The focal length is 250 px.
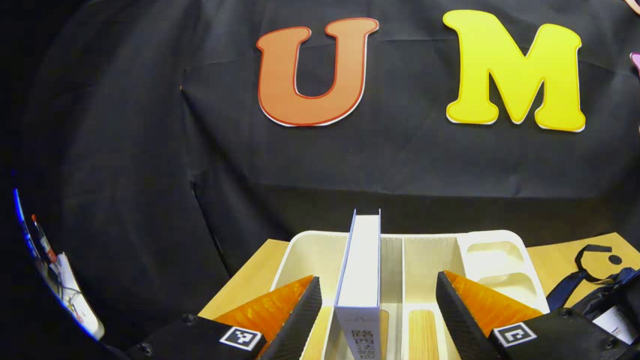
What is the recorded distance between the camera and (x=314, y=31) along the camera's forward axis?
45.5 centimetres

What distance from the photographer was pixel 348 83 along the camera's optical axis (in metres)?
0.466

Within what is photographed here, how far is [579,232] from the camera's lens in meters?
0.327

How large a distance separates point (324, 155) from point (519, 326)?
49.4 centimetres

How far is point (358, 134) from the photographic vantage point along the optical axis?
48.7 cm

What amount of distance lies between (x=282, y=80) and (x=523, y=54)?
0.552m

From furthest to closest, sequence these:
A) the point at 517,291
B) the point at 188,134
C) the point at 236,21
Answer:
the point at 188,134, the point at 236,21, the point at 517,291

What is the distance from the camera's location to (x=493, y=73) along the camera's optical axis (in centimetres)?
34.4

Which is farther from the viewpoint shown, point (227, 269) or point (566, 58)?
point (227, 269)

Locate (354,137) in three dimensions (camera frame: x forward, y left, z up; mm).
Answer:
(491, -72, 101)

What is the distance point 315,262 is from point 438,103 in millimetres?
413

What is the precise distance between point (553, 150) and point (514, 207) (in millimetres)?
176

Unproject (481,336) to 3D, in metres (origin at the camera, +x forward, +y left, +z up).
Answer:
(0.056, -0.055, -0.070)

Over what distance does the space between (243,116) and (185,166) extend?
269 mm

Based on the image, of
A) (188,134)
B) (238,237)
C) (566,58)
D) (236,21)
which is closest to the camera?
(566,58)

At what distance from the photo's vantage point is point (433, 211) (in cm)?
46.3

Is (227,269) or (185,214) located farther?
(227,269)

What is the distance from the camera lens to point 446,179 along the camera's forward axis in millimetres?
438

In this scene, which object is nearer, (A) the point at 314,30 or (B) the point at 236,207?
(A) the point at 314,30

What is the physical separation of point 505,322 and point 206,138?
71.7cm

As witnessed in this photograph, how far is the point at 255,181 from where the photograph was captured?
1.971 feet

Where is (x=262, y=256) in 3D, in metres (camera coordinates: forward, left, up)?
(0.549, 0.150, -0.210)

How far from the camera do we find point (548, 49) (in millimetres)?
253
